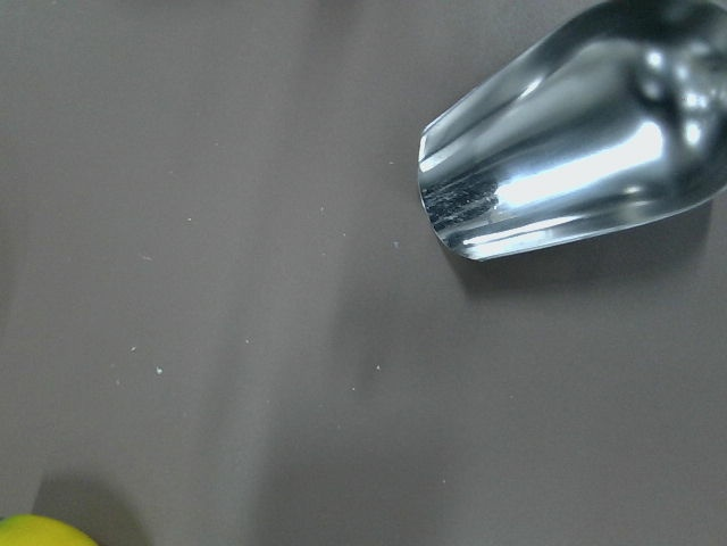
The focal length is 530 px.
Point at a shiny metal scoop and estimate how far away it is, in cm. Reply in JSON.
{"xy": [568, 148], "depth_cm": 24.4}
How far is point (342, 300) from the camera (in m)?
0.273
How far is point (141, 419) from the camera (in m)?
0.285
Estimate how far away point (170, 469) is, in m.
0.280
